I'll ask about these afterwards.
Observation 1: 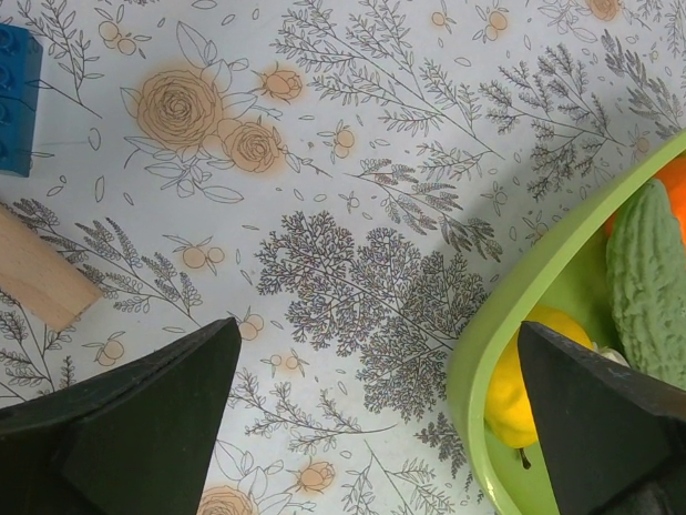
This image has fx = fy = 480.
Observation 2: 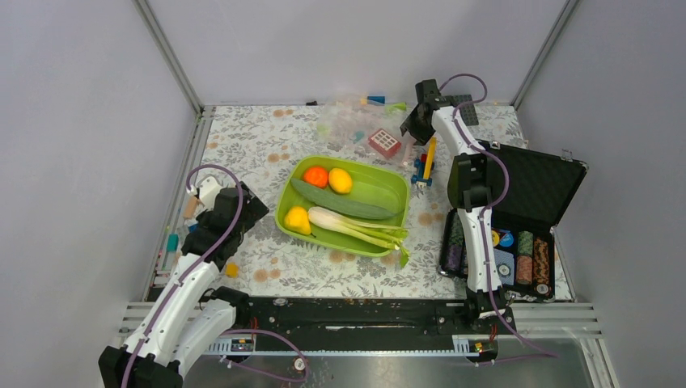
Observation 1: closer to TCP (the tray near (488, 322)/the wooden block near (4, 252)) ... The tray.
